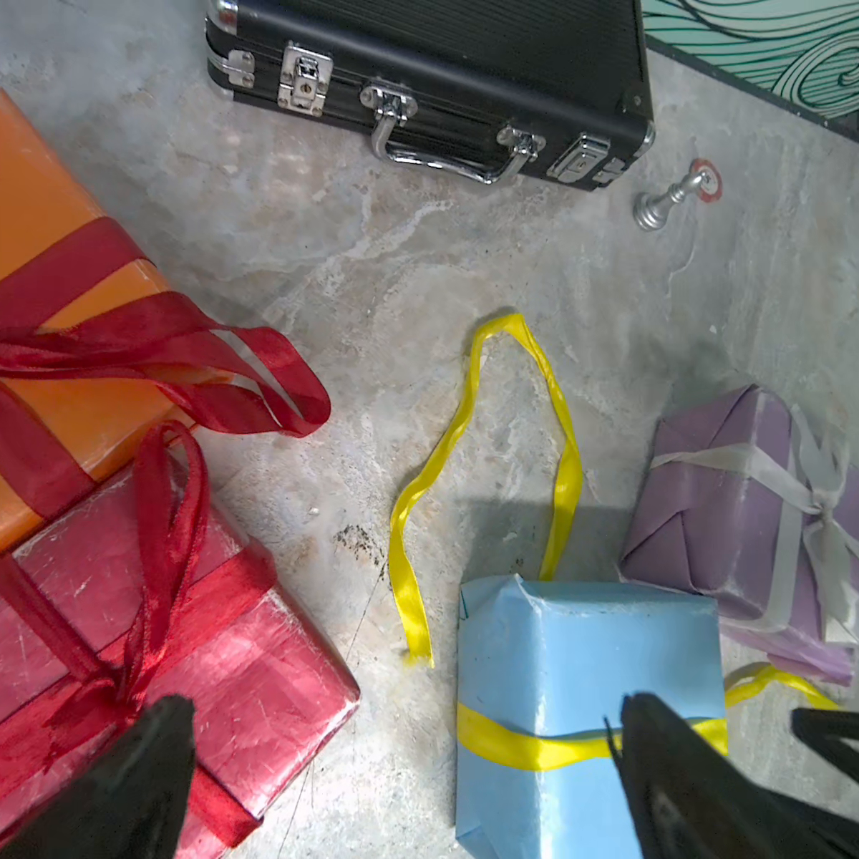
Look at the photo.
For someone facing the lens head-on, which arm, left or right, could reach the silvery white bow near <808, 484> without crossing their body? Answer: left
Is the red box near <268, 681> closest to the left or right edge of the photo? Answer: left
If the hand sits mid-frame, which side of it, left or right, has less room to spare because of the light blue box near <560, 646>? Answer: right
